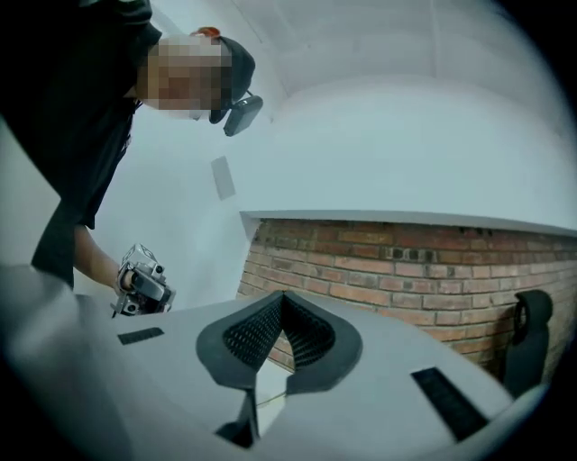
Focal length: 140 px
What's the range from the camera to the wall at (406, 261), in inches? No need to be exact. 17 in.
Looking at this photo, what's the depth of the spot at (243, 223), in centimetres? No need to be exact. 75 cm.
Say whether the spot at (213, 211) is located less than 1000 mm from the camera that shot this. Yes.
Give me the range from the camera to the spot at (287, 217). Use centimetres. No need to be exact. 67 cm.
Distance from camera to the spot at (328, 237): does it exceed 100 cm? No.
